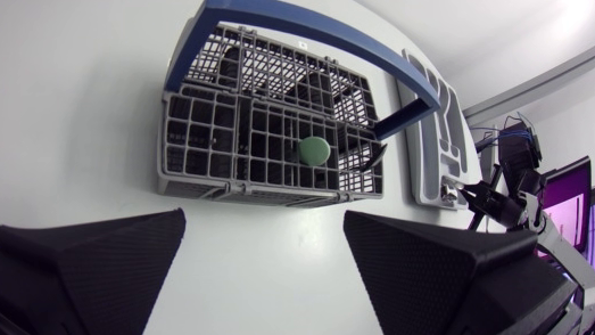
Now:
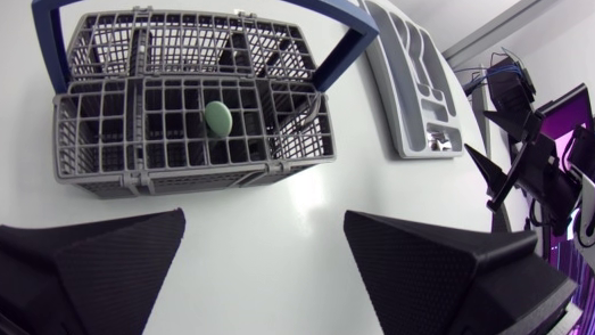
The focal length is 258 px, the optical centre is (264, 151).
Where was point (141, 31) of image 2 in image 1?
[242, 50]
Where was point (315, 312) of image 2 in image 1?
[326, 327]
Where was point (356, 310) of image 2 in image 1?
[358, 330]
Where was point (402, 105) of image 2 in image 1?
[424, 157]
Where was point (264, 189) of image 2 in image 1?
[303, 211]
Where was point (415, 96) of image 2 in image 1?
[437, 150]
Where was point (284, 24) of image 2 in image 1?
[357, 75]
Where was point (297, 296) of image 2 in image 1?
[315, 310]
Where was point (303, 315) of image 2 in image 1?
[316, 327]
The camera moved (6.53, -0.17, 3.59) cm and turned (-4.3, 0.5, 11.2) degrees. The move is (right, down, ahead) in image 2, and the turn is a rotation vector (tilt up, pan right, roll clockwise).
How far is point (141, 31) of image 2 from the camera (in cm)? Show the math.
Same point in image 1: (242, 50)
Lens distortion: too large to triangulate
Estimated depth: about 17.9 cm
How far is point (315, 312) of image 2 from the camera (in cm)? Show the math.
Same point in image 1: (326, 327)
Lens distortion: too large to triangulate
Estimated depth: about 28.3 cm
